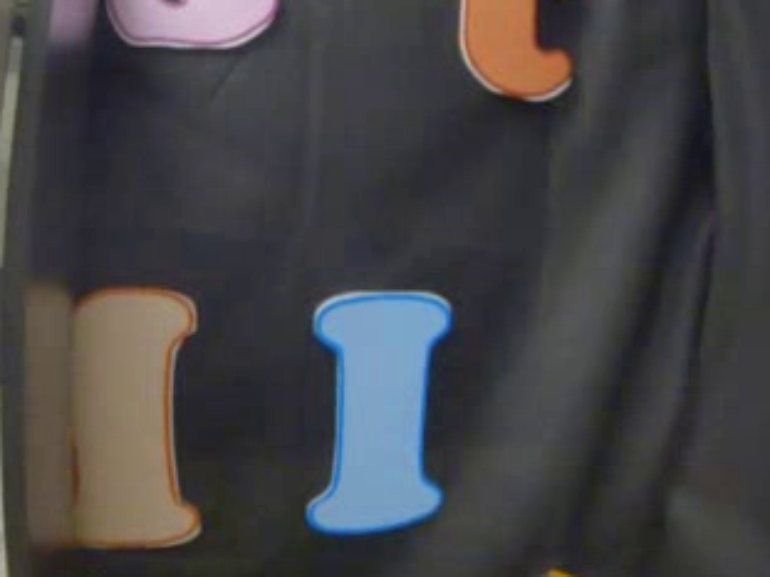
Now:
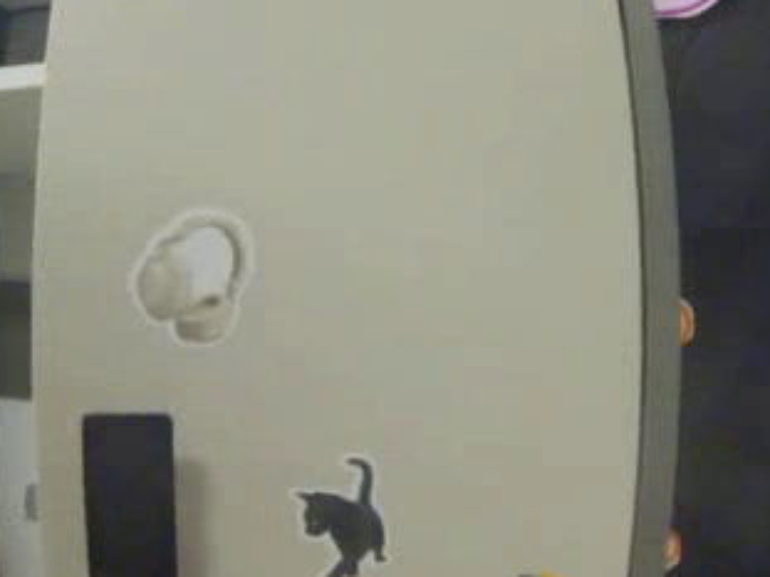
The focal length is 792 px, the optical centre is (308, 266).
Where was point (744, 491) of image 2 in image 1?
[256, 478]
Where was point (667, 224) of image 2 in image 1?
[18, 226]
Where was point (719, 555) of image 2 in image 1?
[236, 535]
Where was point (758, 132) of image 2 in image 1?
[276, 153]
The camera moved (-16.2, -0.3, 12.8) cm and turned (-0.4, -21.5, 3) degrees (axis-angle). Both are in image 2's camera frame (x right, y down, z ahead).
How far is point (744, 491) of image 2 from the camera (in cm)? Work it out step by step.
Same point in image 1: (256, 478)
Lens distortion: too large to triangulate
Estimated depth ≈ 66.5 cm
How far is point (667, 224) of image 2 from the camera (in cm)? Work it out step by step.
Same point in image 1: (18, 226)
Lens distortion: too large to triangulate
Estimated depth ≈ 34.0 cm
